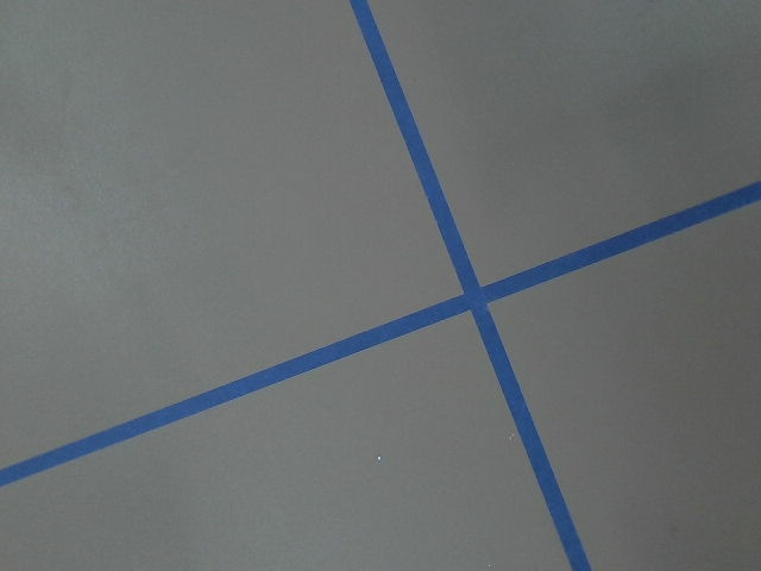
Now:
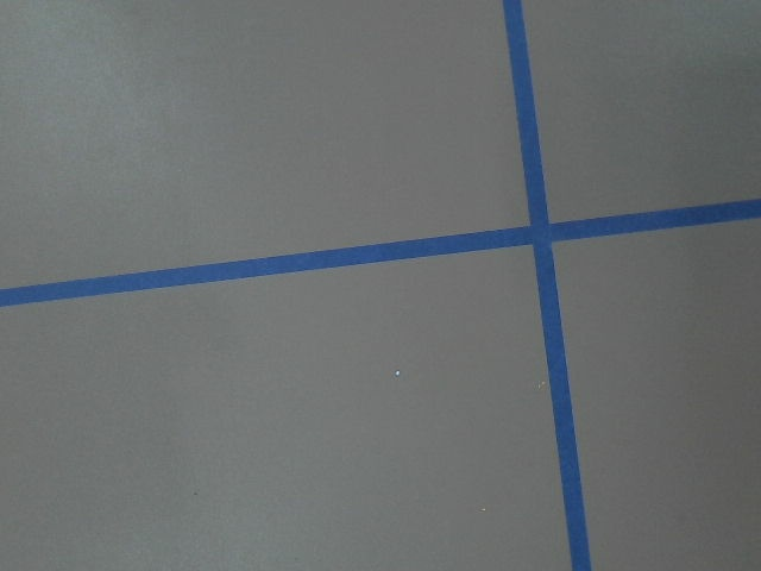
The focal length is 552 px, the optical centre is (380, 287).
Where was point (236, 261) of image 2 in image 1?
[209, 390]
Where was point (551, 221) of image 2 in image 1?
[481, 285]
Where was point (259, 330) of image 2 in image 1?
[245, 448]
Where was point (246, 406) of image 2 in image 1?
[250, 521]
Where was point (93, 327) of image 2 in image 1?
[95, 482]
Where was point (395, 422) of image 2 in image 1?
[388, 504]
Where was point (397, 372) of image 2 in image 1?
[379, 458]
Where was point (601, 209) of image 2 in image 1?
[523, 264]
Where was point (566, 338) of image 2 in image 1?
[523, 388]
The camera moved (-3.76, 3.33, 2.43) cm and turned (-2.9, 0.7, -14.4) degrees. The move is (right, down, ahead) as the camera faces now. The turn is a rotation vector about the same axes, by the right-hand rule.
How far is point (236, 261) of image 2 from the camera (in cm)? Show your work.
Match in image 1: (209, 390)
Lens distortion: small
Corrected for the turn = (209, 390) rotated by (2.9, -0.7, 14.4) degrees = (186, 316)
Parallax in y = 316 - 261 = 55 px
Pixels from centre = 316 - 287 = 29 px
Depth = (focal length * move down - pixels from centre * move ahead) / parallax = (552 * 3.33 - 29 * 2.43) / 55 = (1838.16 - 70.47) / 55 = 1767.69 / 55 = 32.1 cm
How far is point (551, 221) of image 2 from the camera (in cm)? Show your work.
Match in image 1: (481, 285)
Lens distortion: small
Corrected for the turn = (481, 285) rotated by (2.9, -0.7, 14.4) degrees = (475, 282)
Parallax in x = 475 - 551 = -76 px
Pixels from centre = 475 - 380 = 95 px
Depth = (focal length * move right - pixels from centre * move ahead) / parallax = (552 * (-3.76) - 95 * 2.43) / (-76) = (-2075.52 - 230.85) / (-76) = -2306.37 / (-76) = 30.3 cm
